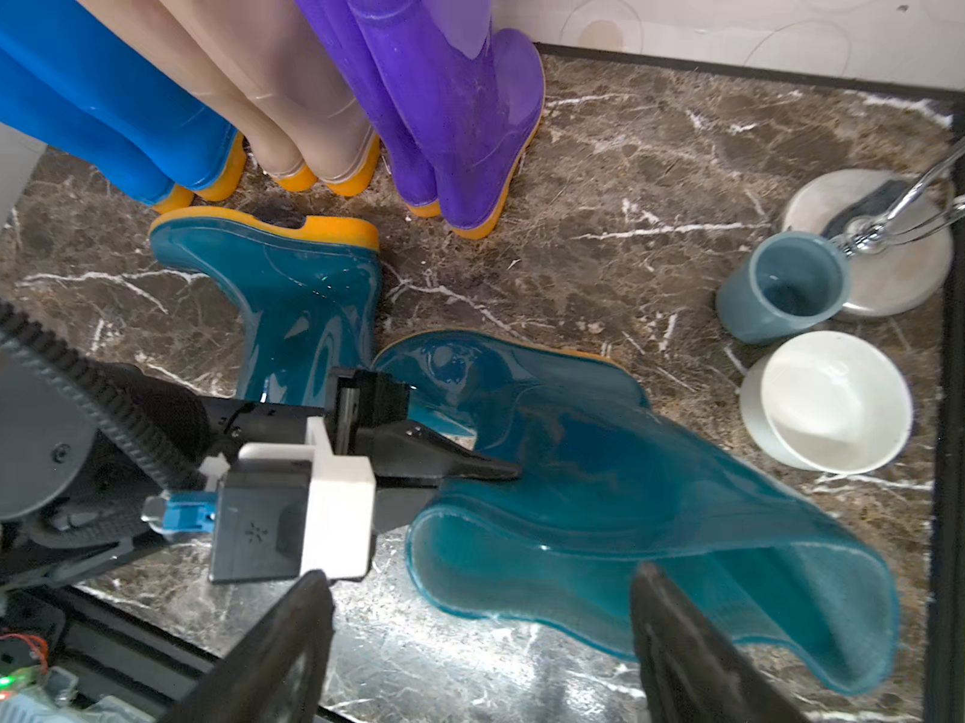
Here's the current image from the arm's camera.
If an object at the centre and the grey-blue cup were listed from left to right, would the grey-blue cup be listed before or after the centre object? after
If air were blown at the white bowl at pixel (829, 408) from the outside inward toward the photo's middle, which way would the white bowl at pixel (829, 408) be pushed, left or right? left
Is a rightward sweep from the image centre the one that risks meeting the grey-blue cup? yes
